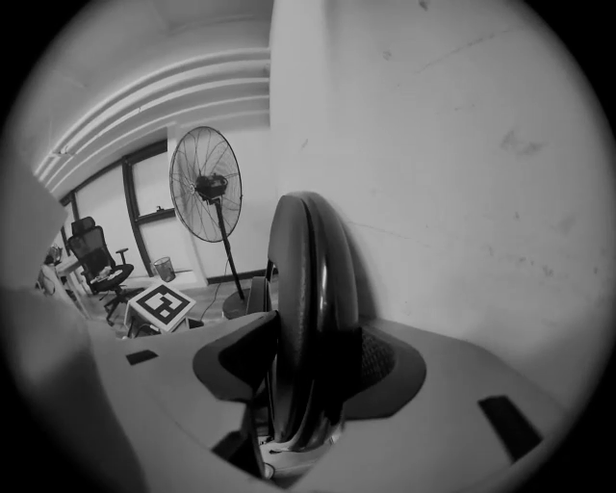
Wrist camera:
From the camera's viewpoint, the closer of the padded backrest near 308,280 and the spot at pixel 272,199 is the padded backrest near 308,280.
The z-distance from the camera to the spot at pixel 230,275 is 1.52 m.
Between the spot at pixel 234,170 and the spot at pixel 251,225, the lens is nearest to the spot at pixel 234,170.
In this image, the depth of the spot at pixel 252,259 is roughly 1.53 m.
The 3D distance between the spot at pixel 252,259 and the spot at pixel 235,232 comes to 0.35 m.
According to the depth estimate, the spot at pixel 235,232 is 1.39 m from the camera.
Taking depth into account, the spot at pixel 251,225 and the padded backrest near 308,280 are 1.45 m apart.
